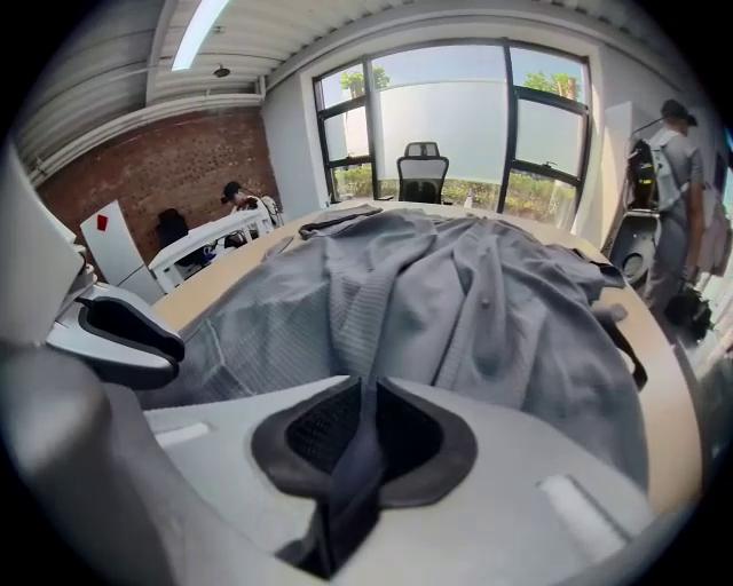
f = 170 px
- Is the robe seen at (459, 286) in excess of 3 inches from the lens? Write 1 for yes and 0 for no.
= 1
- please estimate depth for the surface at (440, 190)
[inches]
= 57.6
- Which has more distance from the camera: the surface at (237, 284) or the surface at (478, 169)?
= surface at (478, 169)
- i need the depth for the surface at (422, 136)
[inches]
= 64.2
